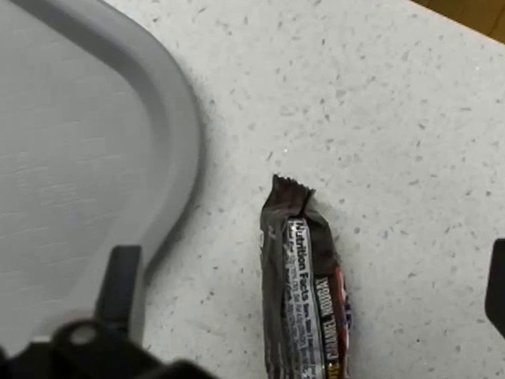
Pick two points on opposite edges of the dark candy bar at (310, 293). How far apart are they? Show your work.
True span ≈ 3.4 cm
Endpoints: (261, 295), (346, 293)
Span in the image = √((346 − 261)² + (295 − 293)²) = 85 px
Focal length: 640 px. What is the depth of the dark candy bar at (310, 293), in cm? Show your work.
Depth = focal length × true span ÷ span in the image = 640 × 3.4 ÷ 85 = 25.6 cm
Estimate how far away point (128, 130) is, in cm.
26.7
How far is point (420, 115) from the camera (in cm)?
26.4
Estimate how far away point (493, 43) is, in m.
0.259
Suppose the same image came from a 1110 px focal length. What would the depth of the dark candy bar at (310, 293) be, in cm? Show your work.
Depth = focal length × true span ÷ span in the image = 1110 × 3.4 ÷ 85 = 44.4 cm
